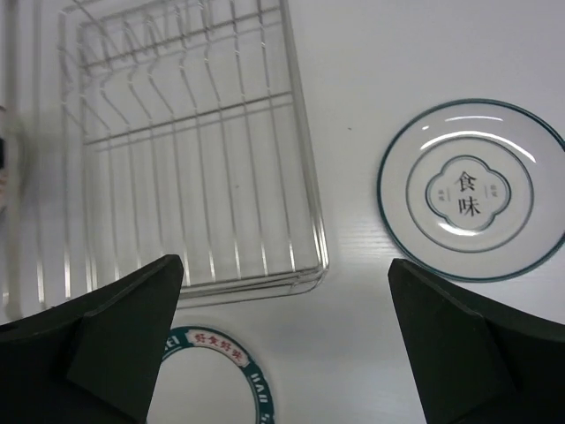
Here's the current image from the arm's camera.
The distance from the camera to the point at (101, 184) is 447 mm.
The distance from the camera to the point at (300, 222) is 382 mm.
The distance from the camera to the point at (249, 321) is 380 mm.
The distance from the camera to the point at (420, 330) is 114 mm.
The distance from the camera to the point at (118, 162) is 445 mm.
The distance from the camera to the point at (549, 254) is 320 mm.
